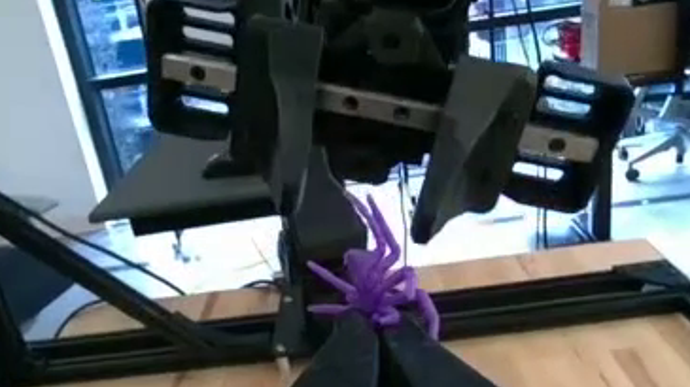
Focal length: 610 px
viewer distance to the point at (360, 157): 259 mm
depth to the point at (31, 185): 3323 mm
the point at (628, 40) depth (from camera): 2092 mm
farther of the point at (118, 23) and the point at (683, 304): the point at (118, 23)
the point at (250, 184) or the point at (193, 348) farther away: the point at (250, 184)
